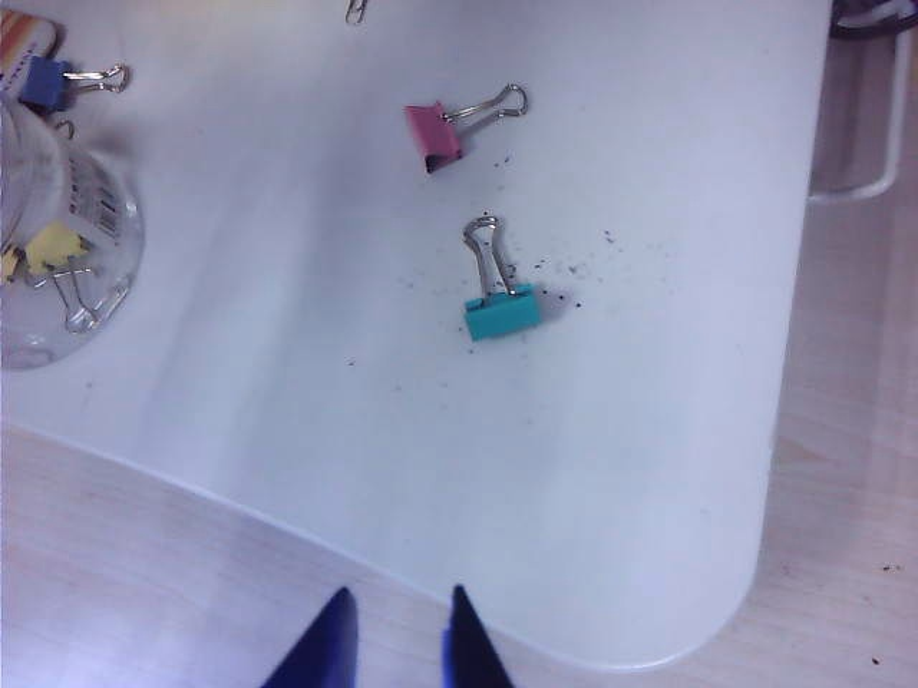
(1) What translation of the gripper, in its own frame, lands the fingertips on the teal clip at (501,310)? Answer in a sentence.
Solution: It's 1.8 centimeters right, 2.8 centimeters down and 13.8 centimeters forward in the gripper's frame.
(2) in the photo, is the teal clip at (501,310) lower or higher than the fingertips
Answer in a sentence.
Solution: In the photo, the teal clip at (501,310) appears higher than the fingertips.
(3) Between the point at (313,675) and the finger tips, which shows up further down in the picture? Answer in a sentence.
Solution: The point at (313,675) is further down in the picture.
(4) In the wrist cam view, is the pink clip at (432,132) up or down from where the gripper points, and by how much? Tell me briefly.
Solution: 1.7 centimeters up relative to the gripper axis.
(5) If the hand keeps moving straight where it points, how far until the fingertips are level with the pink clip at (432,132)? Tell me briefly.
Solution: Estimated 20.2 centimeters.
